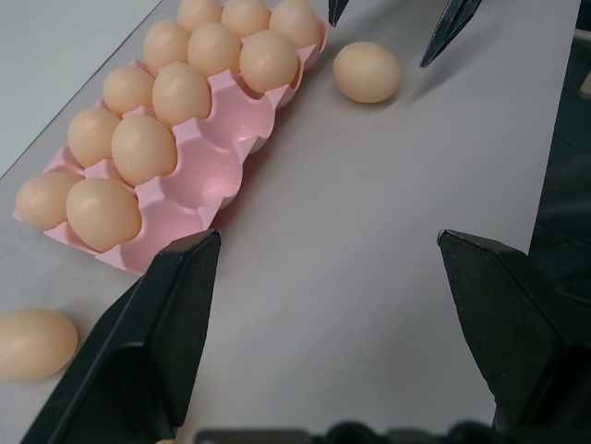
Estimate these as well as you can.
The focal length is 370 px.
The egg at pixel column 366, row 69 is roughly 0.045 m across.
